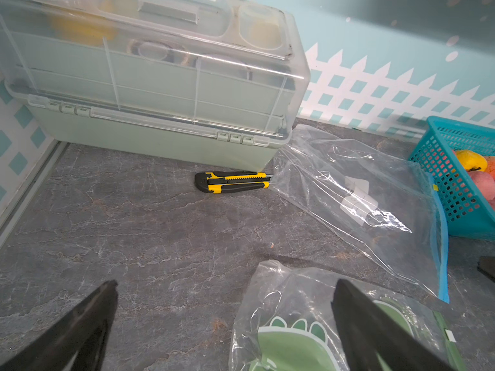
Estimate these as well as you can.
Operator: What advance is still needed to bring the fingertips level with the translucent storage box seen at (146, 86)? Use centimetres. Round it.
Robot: 24 centimetres
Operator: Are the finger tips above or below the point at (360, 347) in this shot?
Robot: above
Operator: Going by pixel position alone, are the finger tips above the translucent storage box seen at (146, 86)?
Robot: no
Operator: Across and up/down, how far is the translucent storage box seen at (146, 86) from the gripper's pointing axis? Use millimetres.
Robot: left by 102 millimetres and up by 54 millimetres
